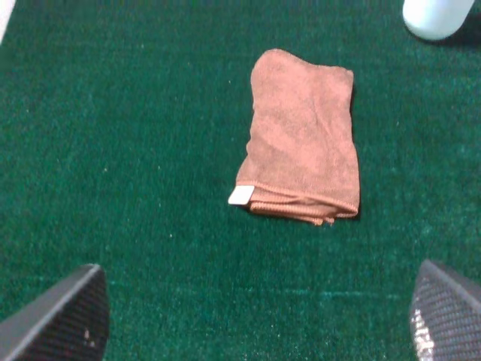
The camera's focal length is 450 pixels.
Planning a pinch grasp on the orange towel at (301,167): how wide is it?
103 mm.
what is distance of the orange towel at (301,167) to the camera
432 mm.
